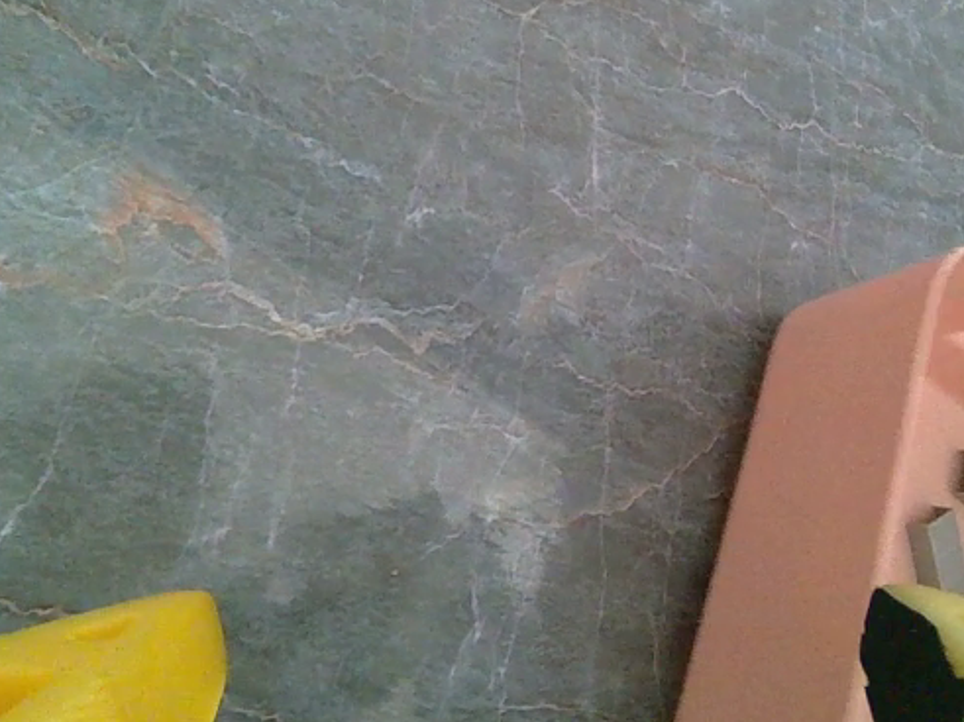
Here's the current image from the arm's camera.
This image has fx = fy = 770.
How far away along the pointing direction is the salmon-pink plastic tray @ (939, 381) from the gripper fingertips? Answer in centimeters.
11.3
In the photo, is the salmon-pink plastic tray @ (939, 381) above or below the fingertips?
above
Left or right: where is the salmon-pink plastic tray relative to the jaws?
right
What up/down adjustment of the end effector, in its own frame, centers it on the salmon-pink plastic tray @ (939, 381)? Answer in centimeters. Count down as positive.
2.7
